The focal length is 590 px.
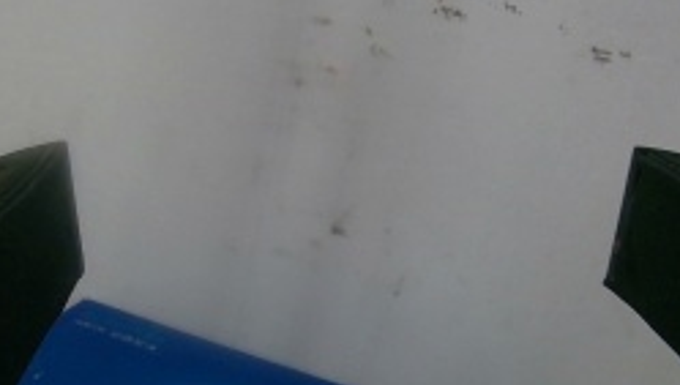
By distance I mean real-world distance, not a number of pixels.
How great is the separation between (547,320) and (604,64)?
12.2 cm

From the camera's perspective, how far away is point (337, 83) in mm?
286

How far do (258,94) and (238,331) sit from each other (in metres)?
0.128

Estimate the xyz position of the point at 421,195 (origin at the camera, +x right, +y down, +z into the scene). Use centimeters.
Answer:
(3.9, 0.1, 29.2)

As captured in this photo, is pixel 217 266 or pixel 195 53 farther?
pixel 217 266

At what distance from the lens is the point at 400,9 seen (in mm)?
275

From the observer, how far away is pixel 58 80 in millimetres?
308

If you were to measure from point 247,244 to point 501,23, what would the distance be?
0.164 metres

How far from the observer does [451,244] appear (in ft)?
0.966

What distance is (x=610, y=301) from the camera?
0.951 ft

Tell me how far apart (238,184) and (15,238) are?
23.2 cm

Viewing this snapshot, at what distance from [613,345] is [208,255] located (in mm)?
201

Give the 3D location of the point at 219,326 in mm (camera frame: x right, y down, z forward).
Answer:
(-66, 72, 322)

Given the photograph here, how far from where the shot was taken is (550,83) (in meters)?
0.273

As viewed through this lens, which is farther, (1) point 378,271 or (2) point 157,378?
(1) point 378,271

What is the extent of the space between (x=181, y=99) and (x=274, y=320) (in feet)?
0.413

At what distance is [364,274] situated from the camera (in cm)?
30.4

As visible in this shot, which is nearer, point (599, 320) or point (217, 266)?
point (599, 320)

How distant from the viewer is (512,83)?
27.5 cm

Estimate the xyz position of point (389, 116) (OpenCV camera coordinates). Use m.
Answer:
(0.023, -0.037, 0.286)

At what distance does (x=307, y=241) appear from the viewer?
1.000ft
